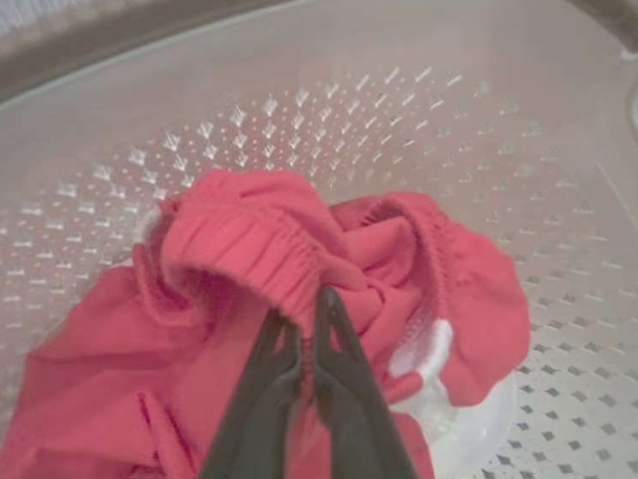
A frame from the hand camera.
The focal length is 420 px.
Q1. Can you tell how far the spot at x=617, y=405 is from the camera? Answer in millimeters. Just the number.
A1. 174

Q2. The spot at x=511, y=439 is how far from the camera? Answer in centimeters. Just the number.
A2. 22.3

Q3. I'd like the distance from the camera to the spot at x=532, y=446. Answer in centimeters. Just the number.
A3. 20.9

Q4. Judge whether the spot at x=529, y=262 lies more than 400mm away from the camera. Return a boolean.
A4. false

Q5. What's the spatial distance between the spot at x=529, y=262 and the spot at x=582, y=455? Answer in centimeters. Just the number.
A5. 9.2

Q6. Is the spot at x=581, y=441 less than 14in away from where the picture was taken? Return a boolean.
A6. true

